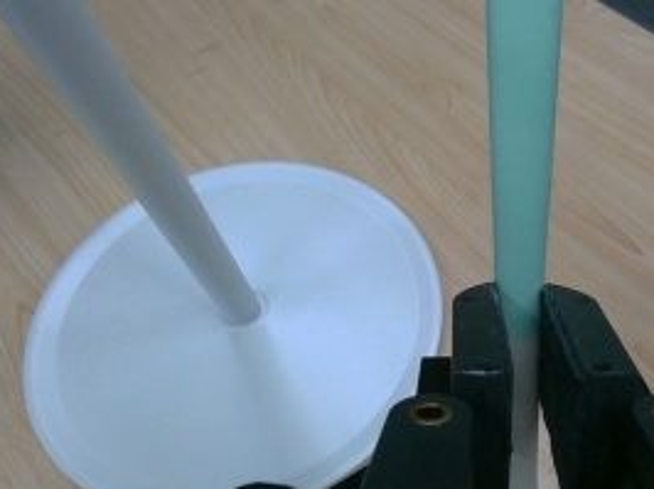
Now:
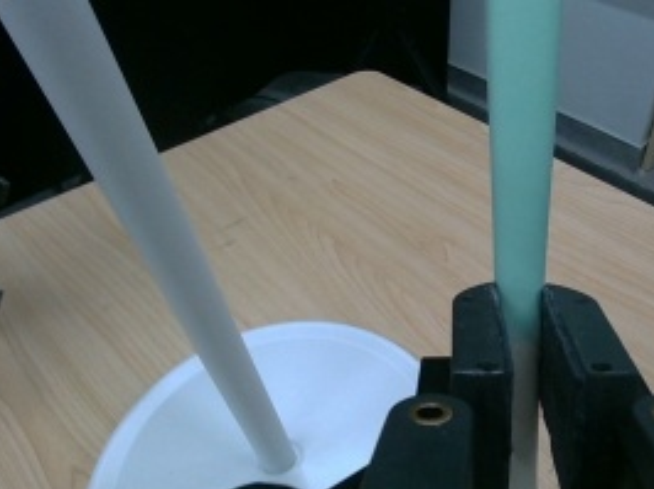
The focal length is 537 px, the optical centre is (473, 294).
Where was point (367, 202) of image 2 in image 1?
[362, 33]
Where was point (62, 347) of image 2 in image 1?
[7, 174]
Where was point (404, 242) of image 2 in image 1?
[401, 81]
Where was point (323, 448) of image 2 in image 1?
[292, 301]
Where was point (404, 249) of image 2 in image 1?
[401, 90]
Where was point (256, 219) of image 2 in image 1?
[232, 45]
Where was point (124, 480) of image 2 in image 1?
[71, 319]
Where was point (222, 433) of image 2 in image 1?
[180, 278]
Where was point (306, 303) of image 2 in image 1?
[284, 143]
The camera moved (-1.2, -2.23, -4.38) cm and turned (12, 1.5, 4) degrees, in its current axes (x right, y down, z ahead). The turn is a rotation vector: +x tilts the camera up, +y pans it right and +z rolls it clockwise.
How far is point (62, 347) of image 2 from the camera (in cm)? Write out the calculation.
Match in image 1: (7, 174)
Lens distortion: small
With the camera's turn undone = (7, 174) rotated by (-12, -1.5, -4) degrees = (-13, 320)
Parallax in x = -13 − 62 = -75 px
Pixels from centre = -13 − 473 = -486 px
Depth = (focal length × move right − pixels from centre × move ahead) / parallax = (537 × (-1.2) − (-486) × (-4.38)) / (-75) = (-644.4 − 2128.68) / (-75) = -2773.08 / (-75) = 37.0 cm
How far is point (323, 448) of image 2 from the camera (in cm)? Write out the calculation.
Match in image 1: (292, 301)
Lens distortion: small
With the camera's turn undone = (292, 301) rotated by (-12, -1.5, -4) degrees = (276, 430)
Parallax in x = 276 − 323 = -47 px
Pixels from centre = 276 − 473 = -197 px
Depth = (focal length × move right − pixels from centre × move ahead) / parallax = (537 × (-1.2) − (-197) × (-4.38)) / (-47) = (-644.4 − 862.86) / (-47) = -1507.26 / (-47) = 32.1 cm
